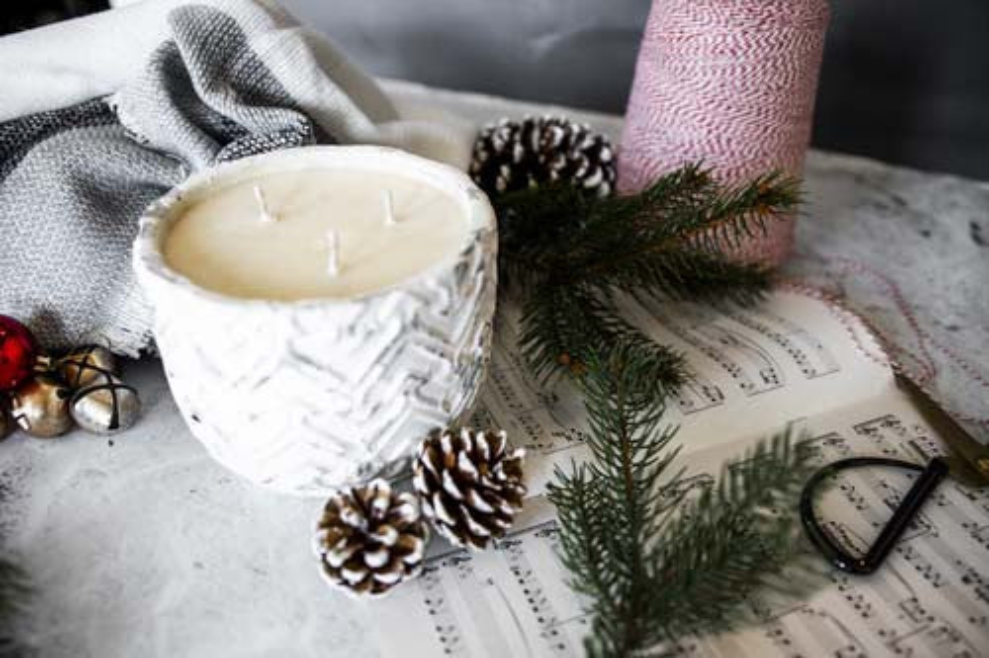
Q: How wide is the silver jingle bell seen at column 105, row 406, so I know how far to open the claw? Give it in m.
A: 0.026 m.
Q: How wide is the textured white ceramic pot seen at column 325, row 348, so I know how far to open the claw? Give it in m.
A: 0.110 m.
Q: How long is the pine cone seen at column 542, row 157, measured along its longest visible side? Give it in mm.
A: 64 mm.
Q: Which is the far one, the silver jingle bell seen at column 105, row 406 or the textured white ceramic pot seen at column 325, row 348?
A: The silver jingle bell.
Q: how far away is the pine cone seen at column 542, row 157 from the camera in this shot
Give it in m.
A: 0.611 m.
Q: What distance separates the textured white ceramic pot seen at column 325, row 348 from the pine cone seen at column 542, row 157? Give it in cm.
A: 21.9 cm.
